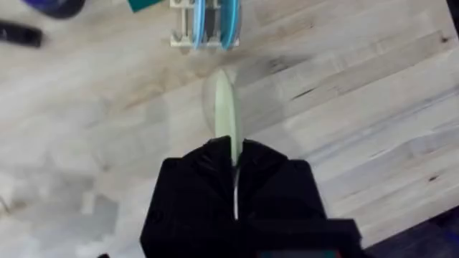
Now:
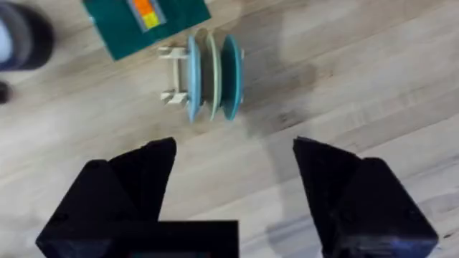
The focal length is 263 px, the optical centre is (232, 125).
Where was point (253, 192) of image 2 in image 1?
[249, 132]
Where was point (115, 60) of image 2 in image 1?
[134, 11]
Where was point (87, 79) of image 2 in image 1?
[110, 28]
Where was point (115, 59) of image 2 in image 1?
[134, 10]
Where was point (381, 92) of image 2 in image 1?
[355, 41]
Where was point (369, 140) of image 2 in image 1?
[349, 83]
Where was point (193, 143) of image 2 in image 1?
[196, 85]
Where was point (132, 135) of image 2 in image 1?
[144, 77]
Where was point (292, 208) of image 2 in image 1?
[285, 149]
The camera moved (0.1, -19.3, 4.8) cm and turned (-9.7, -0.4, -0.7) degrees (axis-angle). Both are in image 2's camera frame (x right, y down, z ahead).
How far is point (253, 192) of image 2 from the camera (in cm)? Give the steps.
Same point in image 1: (249, 132)
Lens distortion: small
Corrected for the turn = (249, 132) rotated by (9.7, 0.4, 0.7) degrees = (251, 87)
Disparity in y = 87 - 192 = -105 px
Pixels from centre = 87 - 125 = -38 px
Depth = (focal length * move down - pixels from centre * move ahead) / disparity = (263 * (-19.3) - (-38) * 4.8) / (-105) = (-5075.9 - (-182.4)) / (-105) = -4893.5 / (-105) = 46.6 cm
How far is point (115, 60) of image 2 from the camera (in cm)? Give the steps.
Same point in image 1: (134, 11)
Lens distortion: small
Corrected for the turn = (134, 11) rotated by (9.7, 0.4, 0.7) degrees = (129, -48)
Disparity in y = -48 - 60 = -108 px
Pixels from centre = -48 - 125 = -173 px
Depth = (focal length * move down - pixels from centre * move ahead) / disparity = (263 * (-19.3) - (-173) * 4.8) / (-108) = (-5075.9 - (-830.4)) / (-108) = -4245.5 / (-108) = 39.3 cm
